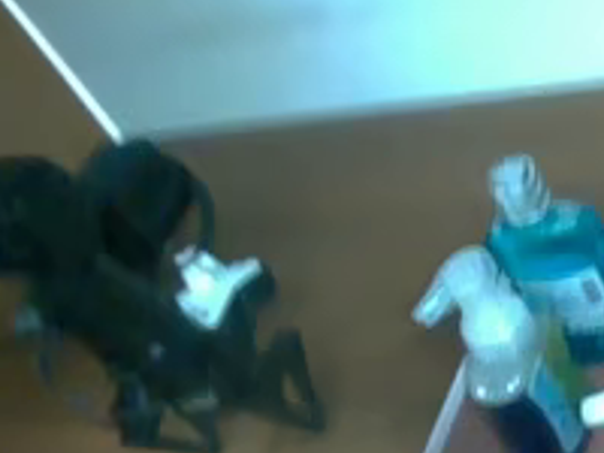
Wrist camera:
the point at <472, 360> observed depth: 58.1 centimeters
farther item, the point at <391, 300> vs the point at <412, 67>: the point at <412, 67>
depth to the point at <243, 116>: 121.3 centimeters
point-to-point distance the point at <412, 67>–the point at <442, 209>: 19.9 centimeters
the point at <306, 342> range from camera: 85.4 centimeters
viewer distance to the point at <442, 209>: 89.5 centimeters
